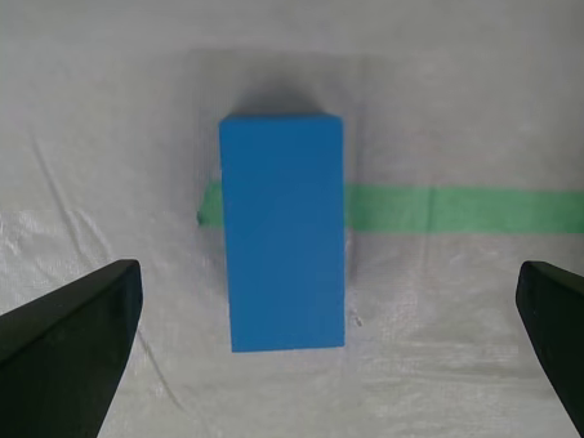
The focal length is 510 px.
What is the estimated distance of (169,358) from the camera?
0.219 metres

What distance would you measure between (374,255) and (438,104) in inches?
2.62

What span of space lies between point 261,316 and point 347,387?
0.254ft

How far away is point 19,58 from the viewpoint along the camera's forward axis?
0.184 meters

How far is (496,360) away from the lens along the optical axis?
232mm

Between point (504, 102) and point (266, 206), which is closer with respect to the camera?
point (266, 206)

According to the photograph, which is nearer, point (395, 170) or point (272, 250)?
point (272, 250)

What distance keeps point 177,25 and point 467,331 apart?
0.580ft

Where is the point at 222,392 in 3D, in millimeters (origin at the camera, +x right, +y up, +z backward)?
(-31, -76, -224)

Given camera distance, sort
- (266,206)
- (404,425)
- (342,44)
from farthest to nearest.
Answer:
(404,425) > (342,44) > (266,206)

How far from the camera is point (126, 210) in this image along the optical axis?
0.201 metres

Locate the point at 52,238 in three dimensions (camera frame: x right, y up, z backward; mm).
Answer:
(-97, -8, -202)

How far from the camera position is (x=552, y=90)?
0.664ft

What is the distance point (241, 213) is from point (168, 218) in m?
0.052

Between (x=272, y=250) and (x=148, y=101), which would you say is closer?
(x=272, y=250)

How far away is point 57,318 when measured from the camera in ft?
0.248

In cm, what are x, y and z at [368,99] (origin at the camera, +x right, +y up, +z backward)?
(3.0, 4.7, -19.7)

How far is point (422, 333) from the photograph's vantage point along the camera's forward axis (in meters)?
0.225

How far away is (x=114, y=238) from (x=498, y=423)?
0.193 m

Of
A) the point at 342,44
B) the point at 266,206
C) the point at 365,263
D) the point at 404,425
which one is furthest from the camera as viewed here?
the point at 404,425

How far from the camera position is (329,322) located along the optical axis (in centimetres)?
17.6

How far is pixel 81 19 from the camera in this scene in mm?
182
